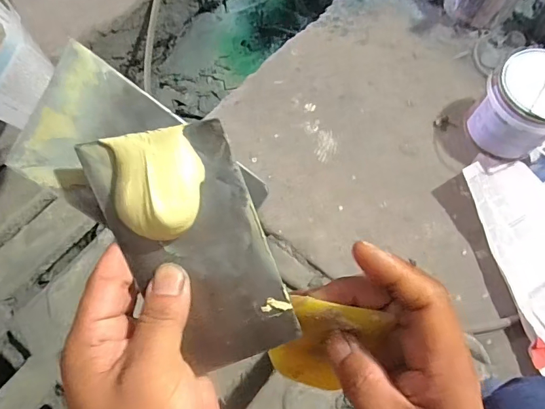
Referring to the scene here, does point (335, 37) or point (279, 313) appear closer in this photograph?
point (279, 313)

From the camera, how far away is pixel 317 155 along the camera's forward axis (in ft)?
2.926

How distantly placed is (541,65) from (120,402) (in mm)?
880

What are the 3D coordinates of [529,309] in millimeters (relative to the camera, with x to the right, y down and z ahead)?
(460, 187, 763)

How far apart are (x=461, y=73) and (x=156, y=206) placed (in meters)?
0.957

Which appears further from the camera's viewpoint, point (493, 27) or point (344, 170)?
point (493, 27)

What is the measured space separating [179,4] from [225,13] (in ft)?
0.678

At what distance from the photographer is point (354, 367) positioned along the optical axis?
8.78 inches

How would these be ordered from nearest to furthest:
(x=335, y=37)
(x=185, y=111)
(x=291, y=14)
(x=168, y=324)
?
(x=168, y=324)
(x=335, y=37)
(x=185, y=111)
(x=291, y=14)

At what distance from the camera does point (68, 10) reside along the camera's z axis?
1086 mm

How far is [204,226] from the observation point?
22.8 centimetres

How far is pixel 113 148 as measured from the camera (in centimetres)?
21.3

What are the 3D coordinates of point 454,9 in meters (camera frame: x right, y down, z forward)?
(0.435, -0.466, 1.020)

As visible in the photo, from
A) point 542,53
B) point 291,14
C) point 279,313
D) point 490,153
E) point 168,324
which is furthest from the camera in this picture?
point 291,14

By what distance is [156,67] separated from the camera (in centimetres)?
124.1

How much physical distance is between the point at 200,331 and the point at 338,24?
959 millimetres

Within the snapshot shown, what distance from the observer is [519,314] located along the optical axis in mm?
759

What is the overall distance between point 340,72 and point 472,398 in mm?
848

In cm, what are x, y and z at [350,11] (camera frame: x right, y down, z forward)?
(19.0, -47.2, 104.5)

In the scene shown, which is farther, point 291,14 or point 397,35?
point 291,14

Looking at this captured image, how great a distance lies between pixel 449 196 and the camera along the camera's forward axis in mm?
835

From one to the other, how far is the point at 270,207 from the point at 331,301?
62.2 cm

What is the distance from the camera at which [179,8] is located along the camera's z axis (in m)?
1.157
